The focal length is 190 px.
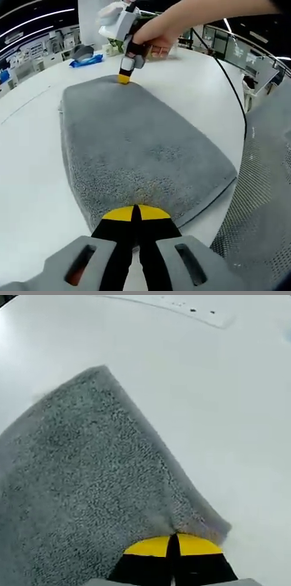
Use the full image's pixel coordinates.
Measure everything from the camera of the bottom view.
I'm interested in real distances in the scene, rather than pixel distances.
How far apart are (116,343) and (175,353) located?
7.0 centimetres

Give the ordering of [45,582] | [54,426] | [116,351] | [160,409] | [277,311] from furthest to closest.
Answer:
[277,311] > [116,351] > [160,409] > [54,426] > [45,582]

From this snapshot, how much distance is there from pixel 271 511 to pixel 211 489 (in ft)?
0.189

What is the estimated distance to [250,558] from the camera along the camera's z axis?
0.104 metres

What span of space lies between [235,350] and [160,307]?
0.462 ft

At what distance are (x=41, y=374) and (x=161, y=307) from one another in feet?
0.664

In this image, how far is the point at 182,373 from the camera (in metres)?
0.176

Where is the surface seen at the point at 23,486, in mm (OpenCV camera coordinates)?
(-95, 33, 118)

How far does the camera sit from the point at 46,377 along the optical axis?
18.3 cm

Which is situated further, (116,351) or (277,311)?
(277,311)

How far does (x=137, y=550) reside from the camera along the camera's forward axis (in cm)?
8.3

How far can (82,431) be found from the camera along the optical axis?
13.4 centimetres

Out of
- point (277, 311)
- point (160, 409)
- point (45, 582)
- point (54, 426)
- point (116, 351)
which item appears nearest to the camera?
point (45, 582)

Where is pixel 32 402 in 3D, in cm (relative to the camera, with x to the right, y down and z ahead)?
(-12.1, -4.1, 16.9)

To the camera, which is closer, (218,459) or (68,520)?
(68,520)

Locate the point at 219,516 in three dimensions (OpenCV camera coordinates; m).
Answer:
(0.053, 0.055, 0.120)

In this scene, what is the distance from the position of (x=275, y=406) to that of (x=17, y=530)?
263 millimetres

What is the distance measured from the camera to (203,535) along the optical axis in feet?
0.357

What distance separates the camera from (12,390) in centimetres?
18.1

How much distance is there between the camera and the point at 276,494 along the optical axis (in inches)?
4.87

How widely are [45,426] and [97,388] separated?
0.054 metres

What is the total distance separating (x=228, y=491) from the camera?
128 millimetres

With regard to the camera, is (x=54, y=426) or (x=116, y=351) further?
(x=116, y=351)
